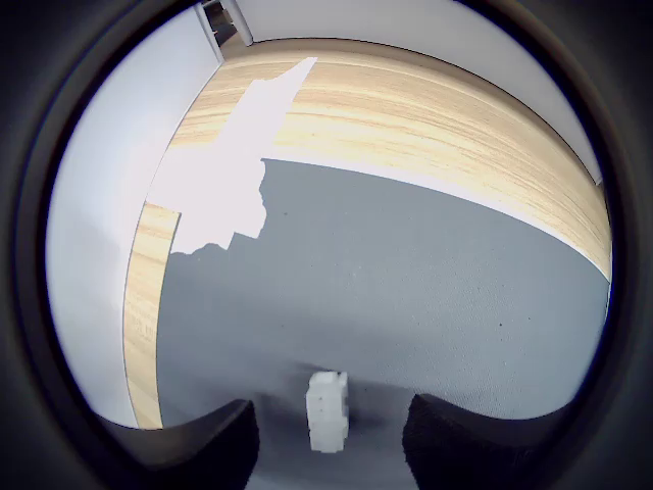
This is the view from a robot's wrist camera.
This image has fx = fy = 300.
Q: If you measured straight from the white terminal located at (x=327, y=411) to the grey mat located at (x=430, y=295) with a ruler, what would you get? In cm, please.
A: 5.4 cm
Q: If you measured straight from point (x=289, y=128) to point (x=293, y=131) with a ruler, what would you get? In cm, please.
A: 0.3 cm
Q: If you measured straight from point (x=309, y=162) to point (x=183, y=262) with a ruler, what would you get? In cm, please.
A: 6.8 cm
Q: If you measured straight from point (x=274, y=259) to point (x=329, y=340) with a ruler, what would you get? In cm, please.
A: 3.5 cm
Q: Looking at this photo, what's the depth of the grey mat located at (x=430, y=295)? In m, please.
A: 0.097 m
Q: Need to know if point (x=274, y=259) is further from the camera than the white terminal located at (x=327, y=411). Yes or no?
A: yes
